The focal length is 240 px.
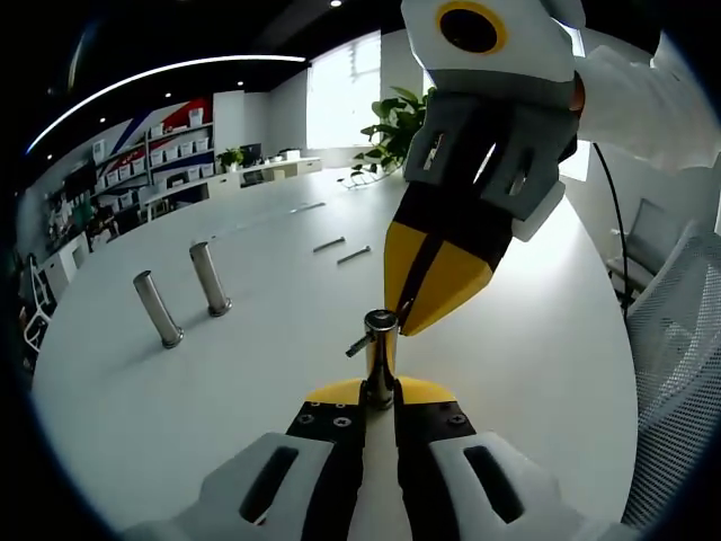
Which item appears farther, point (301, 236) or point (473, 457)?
point (301, 236)

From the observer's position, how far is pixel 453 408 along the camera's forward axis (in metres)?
0.076

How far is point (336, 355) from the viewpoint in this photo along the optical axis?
6.12 inches

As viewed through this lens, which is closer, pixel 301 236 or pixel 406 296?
pixel 406 296

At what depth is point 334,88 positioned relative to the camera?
2.961 meters

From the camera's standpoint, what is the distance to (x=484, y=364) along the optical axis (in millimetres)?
145

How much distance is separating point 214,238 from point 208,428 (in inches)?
14.04

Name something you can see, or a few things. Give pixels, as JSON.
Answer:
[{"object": "bench", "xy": [148, 395]}]

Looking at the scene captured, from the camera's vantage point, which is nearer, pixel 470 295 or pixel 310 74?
pixel 470 295

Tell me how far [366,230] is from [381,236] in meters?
0.033

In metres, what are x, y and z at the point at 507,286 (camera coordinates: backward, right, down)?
(-0.229, 0.141, 0.012)

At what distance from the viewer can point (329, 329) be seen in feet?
0.580

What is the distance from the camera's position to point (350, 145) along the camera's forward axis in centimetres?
320.0

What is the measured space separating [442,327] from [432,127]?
0.461 ft

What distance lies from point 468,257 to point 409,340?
98 mm

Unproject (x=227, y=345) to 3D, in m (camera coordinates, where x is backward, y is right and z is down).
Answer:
(-0.155, -0.115, 0.054)

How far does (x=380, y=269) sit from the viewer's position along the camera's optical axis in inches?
10.13

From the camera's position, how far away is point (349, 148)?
10.590ft
